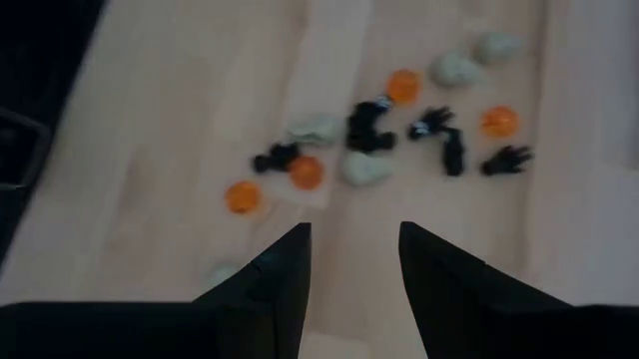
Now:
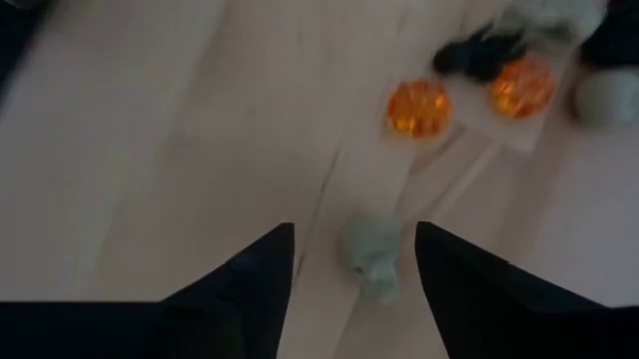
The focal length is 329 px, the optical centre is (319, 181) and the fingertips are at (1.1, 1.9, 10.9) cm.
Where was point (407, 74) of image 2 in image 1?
[238, 178]
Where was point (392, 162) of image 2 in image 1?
[236, 229]
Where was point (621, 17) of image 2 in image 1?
[354, 121]
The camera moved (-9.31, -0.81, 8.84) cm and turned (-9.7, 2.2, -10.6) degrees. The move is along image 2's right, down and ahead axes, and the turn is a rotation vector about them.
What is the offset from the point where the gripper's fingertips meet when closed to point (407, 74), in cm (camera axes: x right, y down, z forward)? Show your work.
Same point in image 1: (238, 178)
Lens distortion: small
Corrected for the turn = (238, 178) rotated by (9.7, -2.2, 10.6) degrees = (230, 105)
Shift in x = 230 - 407 = -177 px
Pixels from centre = 230 - 319 = -89 px
Depth = (focal length * move right - pixels from centre * move ahead) / shift = (329 * (-9.31) - (-89) * 8.84) / (-177) = (-3062.99 - (-786.76)) / (-177) = -2276.23 / (-177) = 12.9 cm
Right of the camera = (x - centre x) * depth / focal length = (407 - 319) * 12.9 / 329 = 3.5 cm
Down from the camera = (y - centre y) * depth / focal length = (74 - 181) * 12.9 / 329 = -4.2 cm
From the fingertips = (right, down, depth) - fingertips = (3.5, -4.2, 12.9) - (1.1, 1.9, 10.9) = (2.4, -6.1, 2.0) cm
Between the fingers? no
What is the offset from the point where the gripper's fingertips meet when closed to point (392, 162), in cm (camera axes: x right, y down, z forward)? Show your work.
Same point in image 1: (236, 229)
Lens distortion: small
Corrected for the turn = (236, 229) rotated by (9.7, -2.2, 10.6) degrees = (221, 156)
Shift in x = 221 - 392 = -171 px
Pixels from centre = 221 - 319 = -98 px
Depth = (focal length * move right - pixels from centre * move ahead) / shift = (329 * (-9.31) - (-98) * 8.84) / (-171) = (-3062.99 - (-866.32)) / (-171) = -2196.67 / (-171) = 12.8 cm
Right of the camera = (x - centre x) * depth / focal length = (392 - 319) * 12.8 / 329 = 2.8 cm
Down from the camera = (y - centre y) * depth / focal length = (162 - 181) * 12.8 / 329 = -0.7 cm
From the fingertips = (right, down, depth) - fingertips = (2.8, -0.7, 12.8) - (1.1, 1.9, 10.9) = (1.7, -2.6, 1.9) cm
Between the fingers? no
